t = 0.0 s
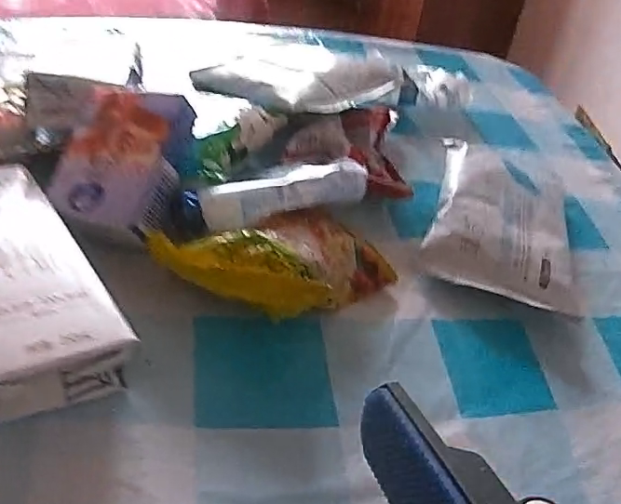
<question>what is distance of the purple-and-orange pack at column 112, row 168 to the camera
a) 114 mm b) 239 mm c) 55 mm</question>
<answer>b</answer>
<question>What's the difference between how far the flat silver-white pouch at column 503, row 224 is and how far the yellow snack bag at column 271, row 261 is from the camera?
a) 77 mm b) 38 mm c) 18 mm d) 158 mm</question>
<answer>a</answer>
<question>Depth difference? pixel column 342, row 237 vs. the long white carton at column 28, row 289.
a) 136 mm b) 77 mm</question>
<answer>b</answer>
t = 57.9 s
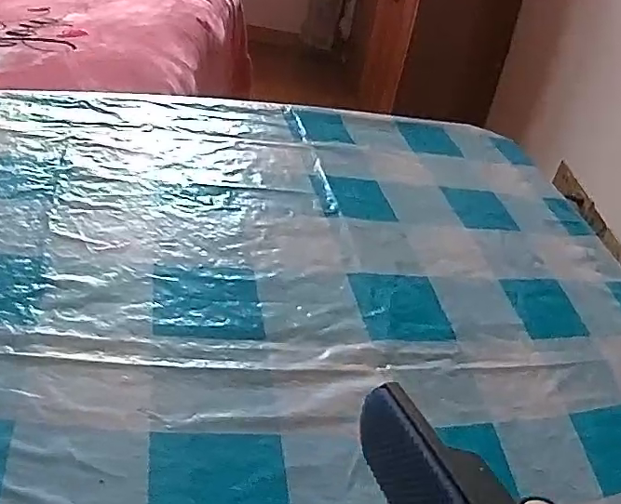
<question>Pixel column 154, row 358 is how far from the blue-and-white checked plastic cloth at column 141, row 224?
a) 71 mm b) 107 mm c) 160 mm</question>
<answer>b</answer>
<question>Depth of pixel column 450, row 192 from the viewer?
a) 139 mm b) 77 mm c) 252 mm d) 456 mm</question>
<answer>d</answer>
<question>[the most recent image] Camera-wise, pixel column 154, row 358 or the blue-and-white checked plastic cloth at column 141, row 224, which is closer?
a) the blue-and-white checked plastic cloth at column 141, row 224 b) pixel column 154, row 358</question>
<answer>b</answer>
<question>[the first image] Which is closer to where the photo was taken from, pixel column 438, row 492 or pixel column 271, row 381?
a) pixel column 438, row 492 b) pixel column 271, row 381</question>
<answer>a</answer>
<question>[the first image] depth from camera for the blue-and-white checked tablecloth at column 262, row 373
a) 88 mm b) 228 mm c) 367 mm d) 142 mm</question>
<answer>b</answer>
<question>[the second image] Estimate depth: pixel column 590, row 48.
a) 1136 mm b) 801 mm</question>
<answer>a</answer>
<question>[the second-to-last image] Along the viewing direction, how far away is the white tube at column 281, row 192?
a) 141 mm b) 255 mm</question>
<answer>b</answer>
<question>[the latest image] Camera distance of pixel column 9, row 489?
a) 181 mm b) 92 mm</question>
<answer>a</answer>
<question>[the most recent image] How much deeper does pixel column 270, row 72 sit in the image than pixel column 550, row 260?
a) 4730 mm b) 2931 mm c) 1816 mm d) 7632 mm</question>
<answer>c</answer>
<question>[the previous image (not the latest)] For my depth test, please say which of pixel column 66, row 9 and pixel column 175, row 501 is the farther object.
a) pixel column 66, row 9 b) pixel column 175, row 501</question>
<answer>a</answer>
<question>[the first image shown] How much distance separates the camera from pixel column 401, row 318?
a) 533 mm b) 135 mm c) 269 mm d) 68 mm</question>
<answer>c</answer>
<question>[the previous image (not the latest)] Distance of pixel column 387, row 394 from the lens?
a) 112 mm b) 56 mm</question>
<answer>a</answer>
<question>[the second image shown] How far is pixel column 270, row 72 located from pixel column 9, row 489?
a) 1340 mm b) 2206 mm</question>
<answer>b</answer>
